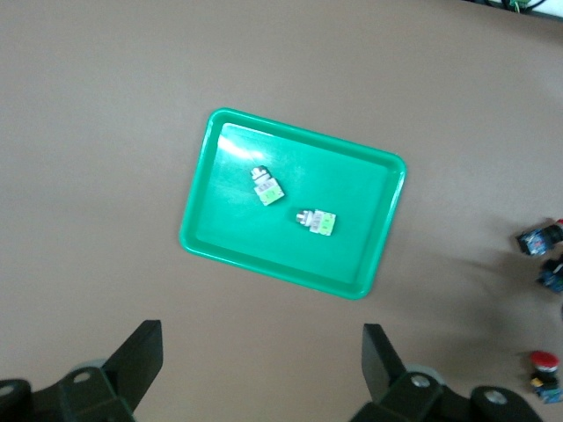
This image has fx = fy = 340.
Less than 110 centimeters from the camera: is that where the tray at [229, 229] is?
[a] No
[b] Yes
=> [b] Yes
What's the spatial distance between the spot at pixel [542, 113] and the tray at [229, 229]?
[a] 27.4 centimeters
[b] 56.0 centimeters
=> [b] 56.0 centimeters
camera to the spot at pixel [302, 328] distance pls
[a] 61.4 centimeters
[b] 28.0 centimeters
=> [a] 61.4 centimeters
